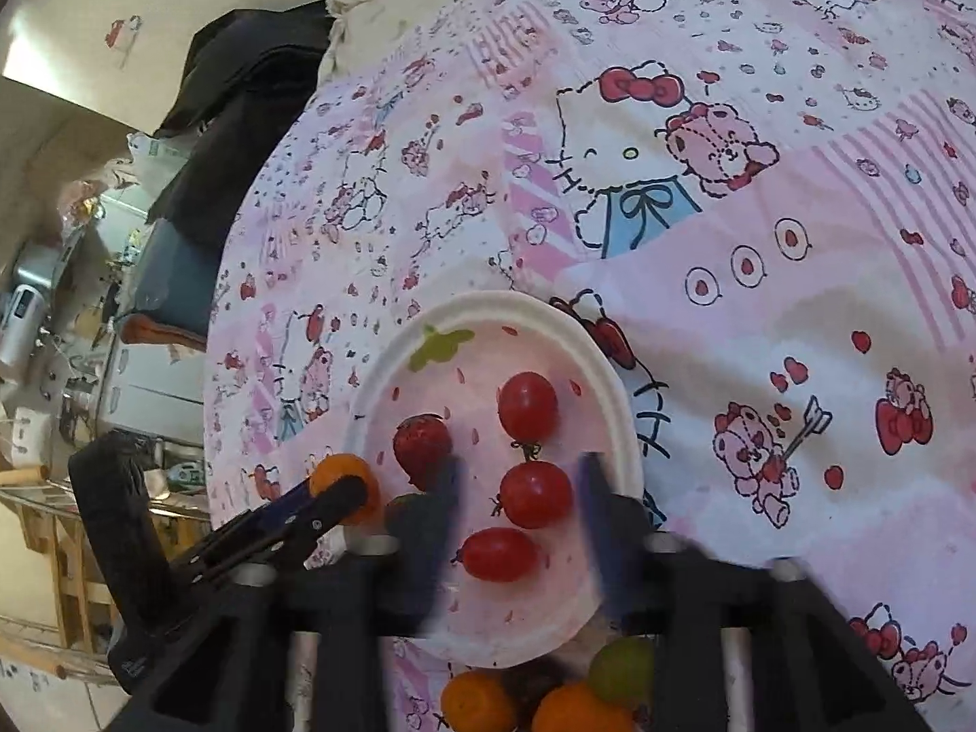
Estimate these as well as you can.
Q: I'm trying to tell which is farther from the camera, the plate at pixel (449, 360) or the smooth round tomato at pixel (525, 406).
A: plate
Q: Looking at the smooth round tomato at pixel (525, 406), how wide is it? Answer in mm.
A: 28
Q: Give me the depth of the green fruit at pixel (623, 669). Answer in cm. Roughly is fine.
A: 13
